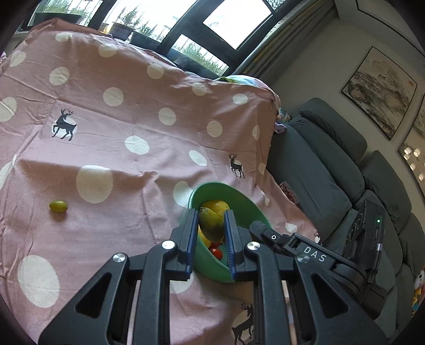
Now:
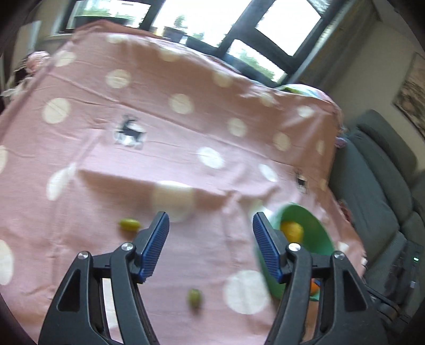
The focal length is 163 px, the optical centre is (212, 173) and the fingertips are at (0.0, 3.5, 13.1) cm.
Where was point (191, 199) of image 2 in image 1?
[110, 180]
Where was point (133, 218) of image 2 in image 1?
[61, 200]
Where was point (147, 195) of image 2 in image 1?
[73, 179]
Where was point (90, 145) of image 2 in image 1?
[29, 139]
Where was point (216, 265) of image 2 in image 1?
[136, 243]
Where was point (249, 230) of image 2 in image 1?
[170, 209]
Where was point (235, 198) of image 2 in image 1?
[154, 179]
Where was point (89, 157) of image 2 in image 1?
[28, 149]
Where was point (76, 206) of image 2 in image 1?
[16, 192]
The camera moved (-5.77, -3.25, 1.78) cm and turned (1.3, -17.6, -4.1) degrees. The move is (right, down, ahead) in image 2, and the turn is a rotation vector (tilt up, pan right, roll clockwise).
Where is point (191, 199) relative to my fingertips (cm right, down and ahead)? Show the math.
Same point in image 1: (110, 180)
Lens distortion: too large to triangulate
Depth by eye: about 26.0 cm
Right of the camera: about -3.5 cm
Down from the camera: about 4.2 cm
Offset = (right, down, depth) - fingertips = (-3.5, 4.2, 26.0) - (0.0, 3.5, 13.1) = (-3.5, 0.7, 12.9) cm
Between the fingers? no
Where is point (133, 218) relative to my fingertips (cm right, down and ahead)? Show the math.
Same point in image 1: (61, 200)
Lens distortion: noticeable, but triangulation still works here
Without the rotation = (61, 200) rotated by (-1.3, 17.6, 4.1) degrees = (134, 191)
Parallax in y = 191 - 218 = -27 px
Pixels from centre = 191 - 173 = 18 px
Depth = (focal length * move down - pixels from centre * move ahead) / parallax = (163 * (-3.25) - 18 * 1.78) / (-27) = (-529.75 - 32.04) / (-27) = -561.79 / (-27) = 20.8 cm
Right of the camera: about -11.4 cm
Down from the camera: about 6.4 cm
Offset = (right, down, depth) - fingertips = (-11.4, 6.4, 20.8) - (0.0, 3.5, 13.1) = (-11.4, 2.9, 7.7) cm
Between the fingers? no
